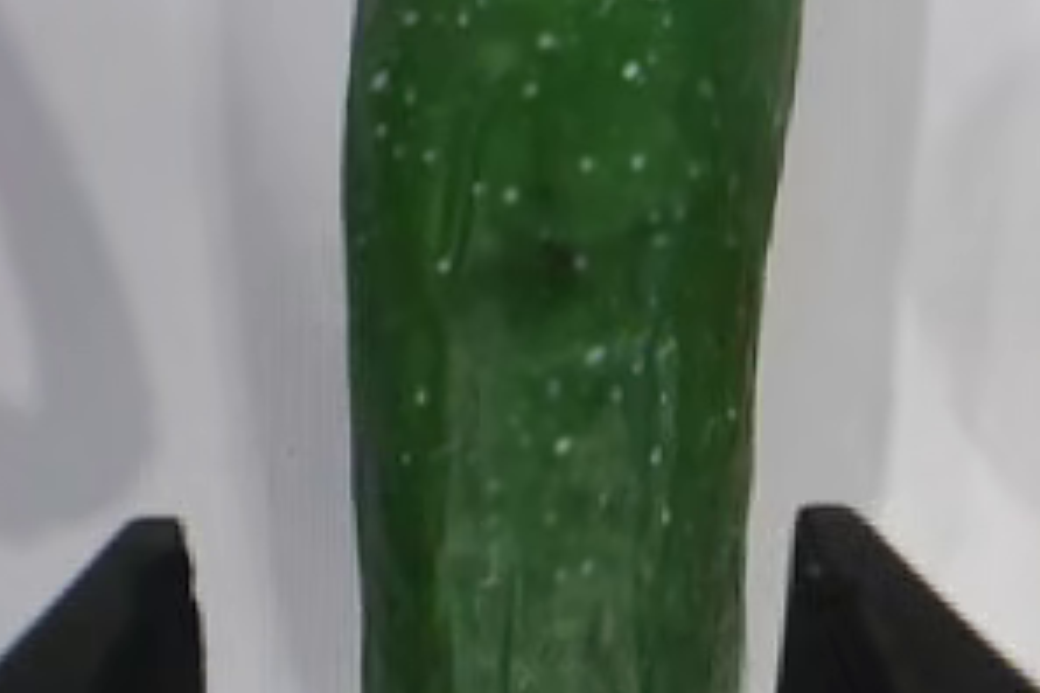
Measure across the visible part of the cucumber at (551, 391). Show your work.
Actual size ~ 4.3 cm
Edges: (352, 378), (751, 405)
Size in the image = sqrt((751 - 352)**2 + (405 - 378)**2) = 400 px
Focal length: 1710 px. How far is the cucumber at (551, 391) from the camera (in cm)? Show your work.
Distance = focal length * actual size / size in the image = 1710 * 4.3 / 400 = 18.4 cm
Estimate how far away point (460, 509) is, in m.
0.181
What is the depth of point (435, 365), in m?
0.178
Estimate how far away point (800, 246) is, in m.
0.208
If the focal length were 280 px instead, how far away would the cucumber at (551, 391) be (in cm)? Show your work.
Distance = focal length * actual size / size in the image = 280 * 4.3 / 400 = 3.0 cm
